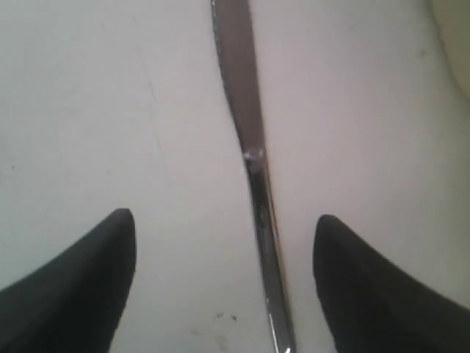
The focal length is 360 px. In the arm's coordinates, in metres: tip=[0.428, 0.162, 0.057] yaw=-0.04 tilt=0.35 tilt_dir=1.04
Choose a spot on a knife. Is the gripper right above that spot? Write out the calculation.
Knife: pixel (230, 14)
Going straight down, the gripper lands at: (210, 218)
Gap right in the image: about 0.009 m
Gap up in the image: about 0.100 m
Image right, in the arm's axes = (cos(yaw), sin(yaw)) = (cos(-0.04), sin(-0.04)) = (0.999, -0.040)
Image up, in the arm's axes = (-sin(yaw), cos(yaw)) = (0.040, 0.999)
Move = gap right * image right + gap up * image up = 0.009 * (0.999, -0.040) + 0.100 * (0.040, 0.999) = (0.013, 0.100) m
Target = tip + move = (0.428, 0.162) + (0.013, 0.100) = (0.441, 0.262) m
Distance to move = sqrt(0.013^2 + 0.100^2) = 0.101 m
Lined up (within 0.02 m)? 0.101 >= 0.02, so no
